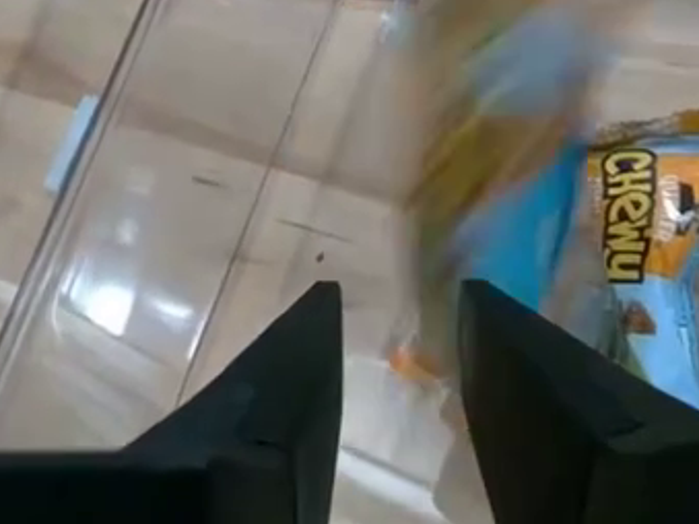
1. A tight bounding box around the blue bar located at 634,240 must grow to also include the blurred orange-and-blue bar located at 491,128. Which side edge has to be pushed outward, the left or right one?
left
2. Loading items starting from the right side of the image, is the blurred orange-and-blue bar located at 491,128 loaded after or before the blue bar located at 634,240?
after
3. In OpenGL-style texture coordinates with v = 0 at the bottom of the image, which has the greater v, the blue bar located at 634,240 or the blurred orange-and-blue bar located at 491,128?
the blurred orange-and-blue bar
